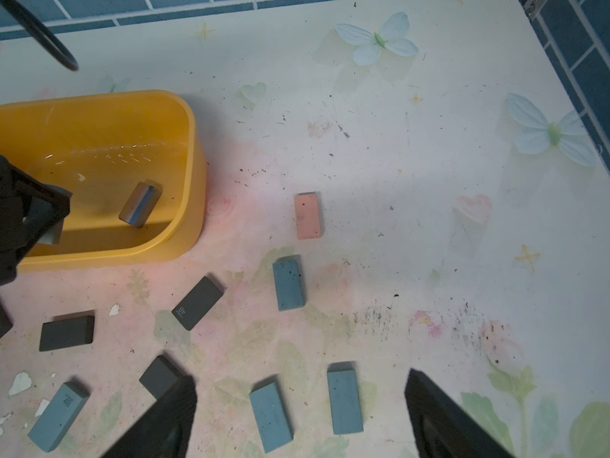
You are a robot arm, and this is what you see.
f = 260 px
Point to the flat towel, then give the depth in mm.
Not in the image
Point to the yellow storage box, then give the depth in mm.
188,158, 235 mm
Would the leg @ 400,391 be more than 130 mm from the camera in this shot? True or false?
Leg not found
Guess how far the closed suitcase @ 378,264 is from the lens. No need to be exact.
No closed suitcase in view
